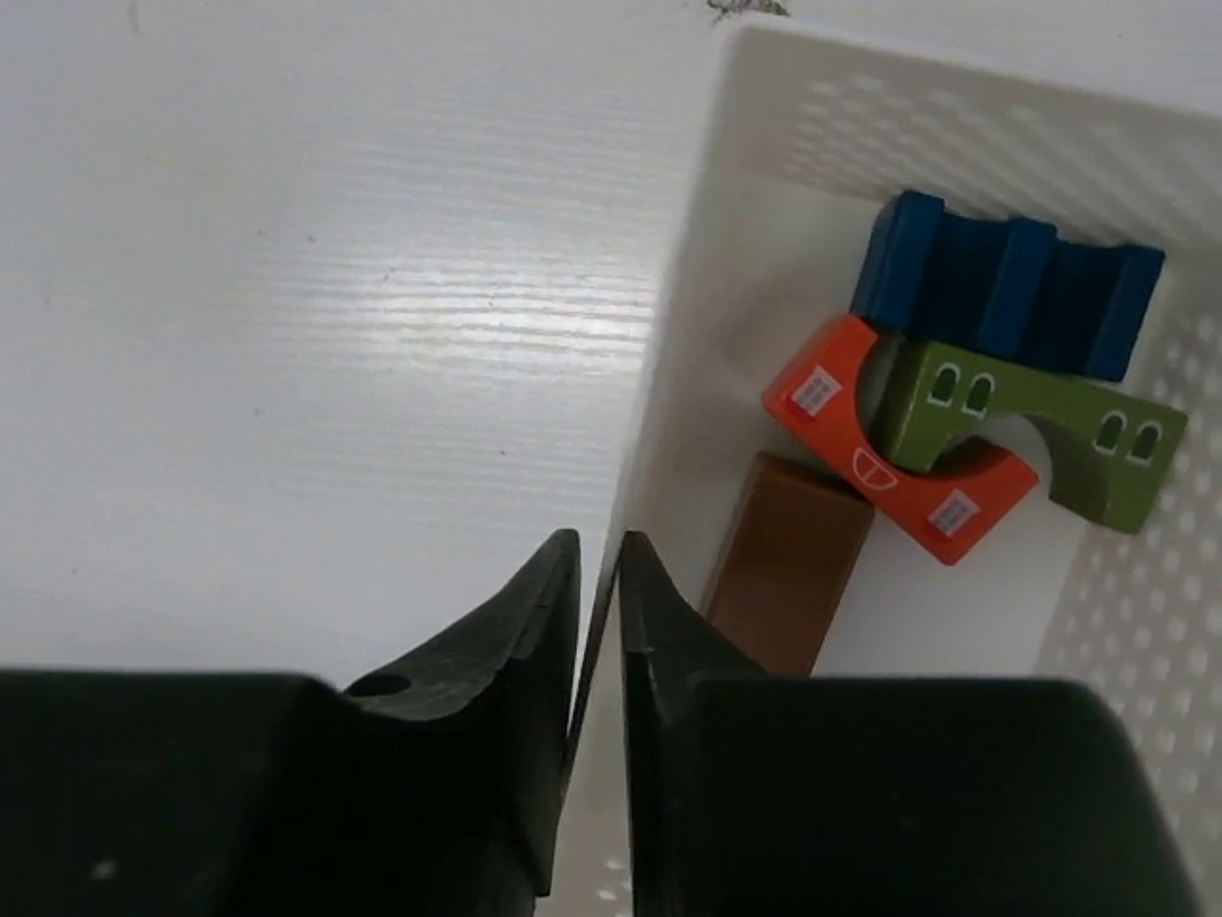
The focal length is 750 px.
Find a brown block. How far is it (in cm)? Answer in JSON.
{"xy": [799, 526], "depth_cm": 18.2}
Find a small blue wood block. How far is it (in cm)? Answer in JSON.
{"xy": [995, 287], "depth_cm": 16.6}
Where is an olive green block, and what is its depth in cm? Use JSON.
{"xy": [1114, 440], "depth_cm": 17.1}
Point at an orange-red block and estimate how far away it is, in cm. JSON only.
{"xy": [948, 507], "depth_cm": 17.9}
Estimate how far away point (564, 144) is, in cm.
20.7
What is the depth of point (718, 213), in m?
0.201
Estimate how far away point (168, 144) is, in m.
0.222
